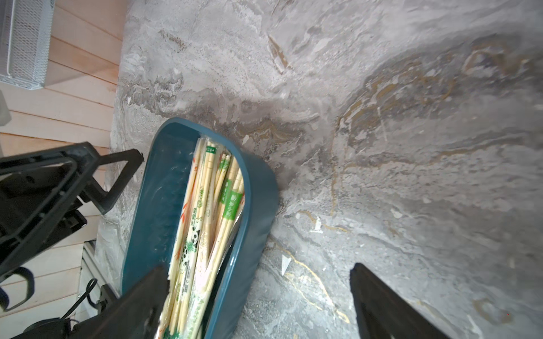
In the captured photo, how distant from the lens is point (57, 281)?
0.54 meters

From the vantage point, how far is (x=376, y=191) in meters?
0.15

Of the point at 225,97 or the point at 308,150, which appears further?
the point at 225,97

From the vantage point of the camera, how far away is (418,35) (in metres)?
0.14

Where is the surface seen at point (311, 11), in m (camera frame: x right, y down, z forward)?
(0.051, -0.146, 0.190)

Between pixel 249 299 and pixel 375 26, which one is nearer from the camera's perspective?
pixel 375 26

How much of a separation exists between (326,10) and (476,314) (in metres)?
0.24

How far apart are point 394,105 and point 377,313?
131 millimetres

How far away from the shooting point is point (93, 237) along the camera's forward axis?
0.58 m

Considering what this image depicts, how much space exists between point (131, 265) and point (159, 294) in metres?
0.23

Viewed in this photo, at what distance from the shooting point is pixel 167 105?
345 mm

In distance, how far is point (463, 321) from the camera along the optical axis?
11.4cm

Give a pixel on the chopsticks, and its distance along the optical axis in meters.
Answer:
[206, 220], 0.217 meters

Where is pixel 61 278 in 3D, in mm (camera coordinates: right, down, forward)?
(-571, 299, 542)

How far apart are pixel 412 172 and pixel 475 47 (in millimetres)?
81

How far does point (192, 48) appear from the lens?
0.31 meters

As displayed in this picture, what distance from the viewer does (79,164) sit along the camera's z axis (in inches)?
5.42
